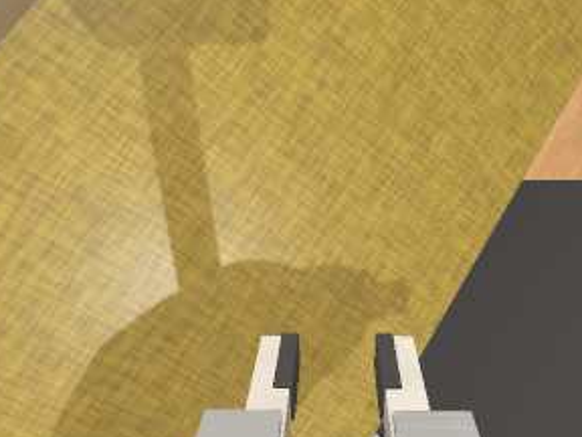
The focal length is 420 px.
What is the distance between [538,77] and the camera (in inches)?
8.82

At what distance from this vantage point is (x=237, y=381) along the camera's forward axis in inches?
7.78

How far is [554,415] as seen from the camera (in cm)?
37.6

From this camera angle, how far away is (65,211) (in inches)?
6.88

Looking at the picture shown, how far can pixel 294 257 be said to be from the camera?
0.653 ft

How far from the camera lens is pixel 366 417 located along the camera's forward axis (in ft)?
0.707

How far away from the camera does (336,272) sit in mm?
205

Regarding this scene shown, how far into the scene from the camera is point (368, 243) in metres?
0.208

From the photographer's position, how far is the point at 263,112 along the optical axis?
0.622 feet
